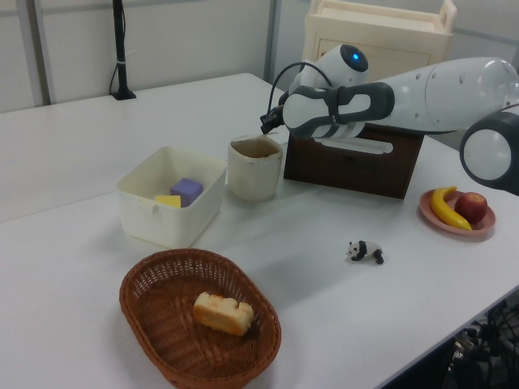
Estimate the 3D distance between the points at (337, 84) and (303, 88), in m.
0.085
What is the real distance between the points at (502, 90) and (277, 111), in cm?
54.4
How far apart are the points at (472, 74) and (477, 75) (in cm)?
0.8
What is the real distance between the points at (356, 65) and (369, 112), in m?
0.184
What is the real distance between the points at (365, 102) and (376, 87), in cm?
3.0
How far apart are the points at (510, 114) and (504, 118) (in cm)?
1.7
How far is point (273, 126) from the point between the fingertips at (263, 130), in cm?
6.5
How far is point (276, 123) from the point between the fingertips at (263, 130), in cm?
7.1
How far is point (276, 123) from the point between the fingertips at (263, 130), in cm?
8.2
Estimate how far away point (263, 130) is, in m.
1.248
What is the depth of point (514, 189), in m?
0.643
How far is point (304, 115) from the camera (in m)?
0.923
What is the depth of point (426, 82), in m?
0.766
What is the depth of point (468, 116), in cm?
72.8
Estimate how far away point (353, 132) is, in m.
0.997
